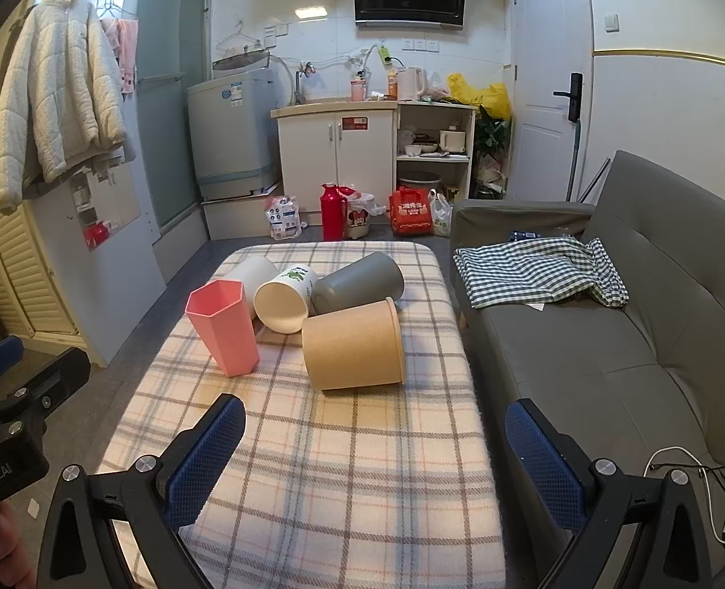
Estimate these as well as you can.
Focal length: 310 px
Is pixel (x=259, y=520) more remote from the camera than pixel (x=318, y=115)? True or false? False.
Distance, pixel (x=260, y=506) to pixel (x=476, y=514) (cm)? 18
In the actual world, pixel (x=236, y=89) is how far from pixel (x=259, y=520) (cm)? 194
Tell me: pixel (x=236, y=89) or pixel (x=476, y=514), which is nearer the camera? pixel (x=476, y=514)
What's the z-distance of pixel (x=260, y=506) from the camera (cm)? 21
Estimate depth: pixel (x=490, y=105). Report lengths in cm. 159
